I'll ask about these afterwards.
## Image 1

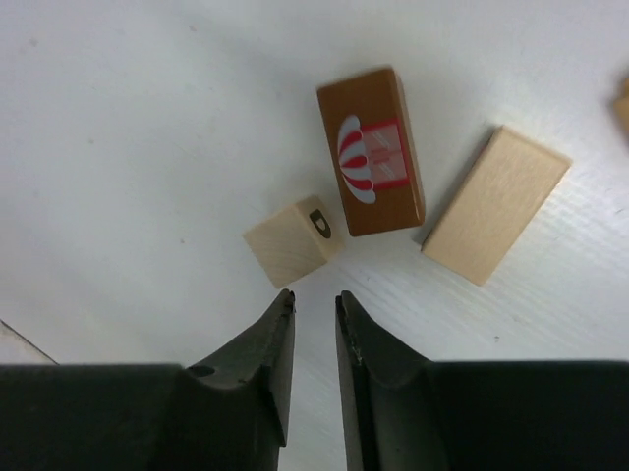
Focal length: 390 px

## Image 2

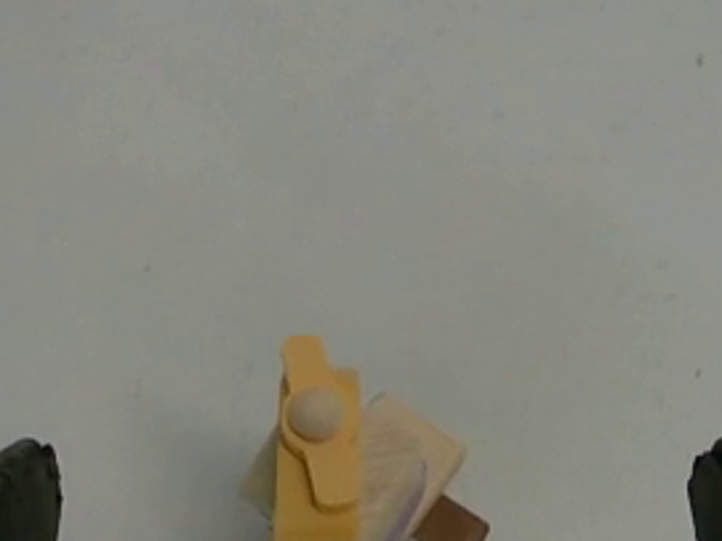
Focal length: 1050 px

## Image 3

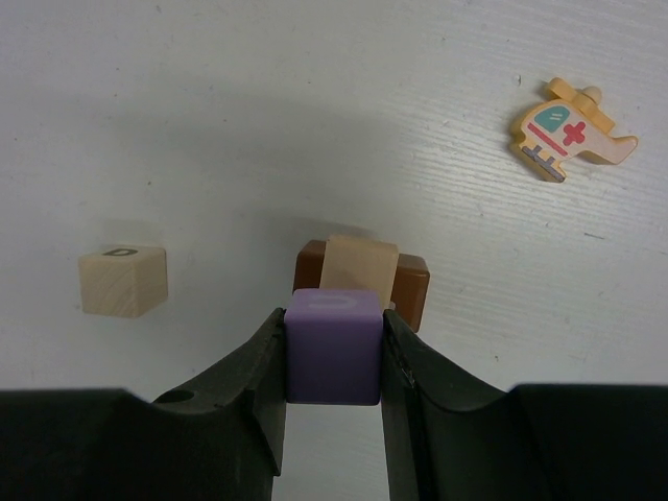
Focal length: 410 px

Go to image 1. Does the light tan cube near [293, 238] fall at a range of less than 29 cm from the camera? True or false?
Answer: True.
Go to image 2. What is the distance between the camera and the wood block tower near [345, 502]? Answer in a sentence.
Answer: The wood block tower near [345, 502] is at a depth of 18.2 cm.
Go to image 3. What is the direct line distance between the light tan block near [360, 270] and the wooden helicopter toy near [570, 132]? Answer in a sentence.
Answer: The Euclidean distance from the light tan block near [360, 270] to the wooden helicopter toy near [570, 132] measures 10.8 cm.
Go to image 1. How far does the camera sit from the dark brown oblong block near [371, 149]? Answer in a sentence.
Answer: From where the picture was taken, the dark brown oblong block near [371, 149] is about 14.2 cm away.
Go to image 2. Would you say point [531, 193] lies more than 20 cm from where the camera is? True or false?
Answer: True.
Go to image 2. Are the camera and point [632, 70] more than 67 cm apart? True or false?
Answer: False.
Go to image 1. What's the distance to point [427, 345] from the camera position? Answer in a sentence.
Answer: As far as I can tell, point [427, 345] is 18.8 cm from the camera.
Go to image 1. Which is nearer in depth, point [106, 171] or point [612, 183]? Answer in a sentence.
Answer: Comparing point [106, 171] with point [612, 183], the nearer to the camera is point [612, 183].
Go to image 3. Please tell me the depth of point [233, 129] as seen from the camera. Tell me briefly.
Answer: The z-distance from the camera to point [233, 129] is 20.4 cm.
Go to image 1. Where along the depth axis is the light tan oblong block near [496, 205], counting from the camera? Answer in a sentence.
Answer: The light tan oblong block near [496, 205] is at a depth of 15.2 cm.
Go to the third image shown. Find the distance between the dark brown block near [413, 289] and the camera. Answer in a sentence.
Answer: The range from the camera to the dark brown block near [413, 289] is 18.1 cm.
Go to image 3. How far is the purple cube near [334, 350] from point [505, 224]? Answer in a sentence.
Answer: From the purple cube near [334, 350] to point [505, 224] it is 12.1 cm.
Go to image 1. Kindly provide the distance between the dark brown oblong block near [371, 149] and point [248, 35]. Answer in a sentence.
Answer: The dark brown oblong block near [371, 149] and point [248, 35] are 8.5 cm apart.
